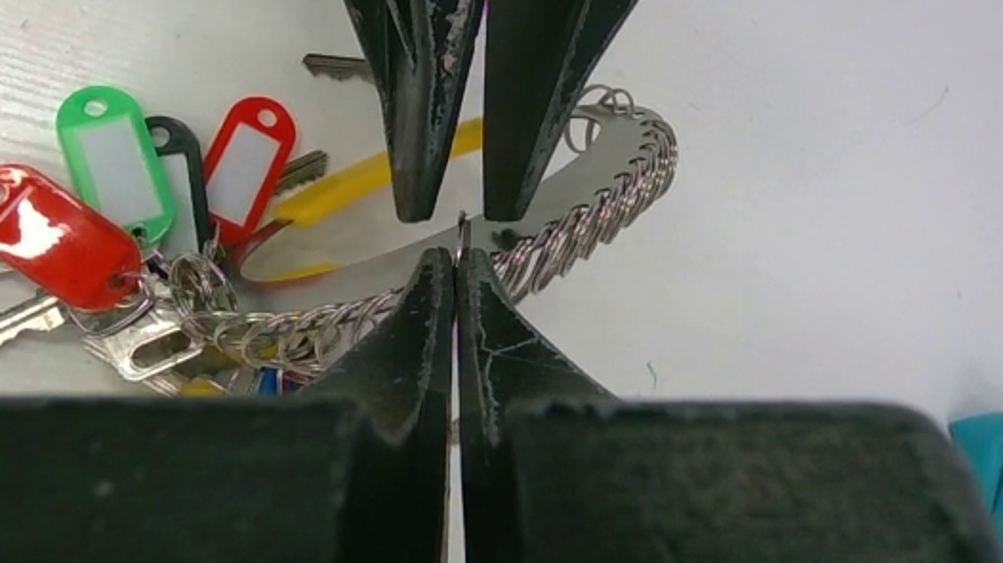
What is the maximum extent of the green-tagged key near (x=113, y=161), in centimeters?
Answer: 4.6 cm.
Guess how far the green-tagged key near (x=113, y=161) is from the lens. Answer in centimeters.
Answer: 20.0 cm.
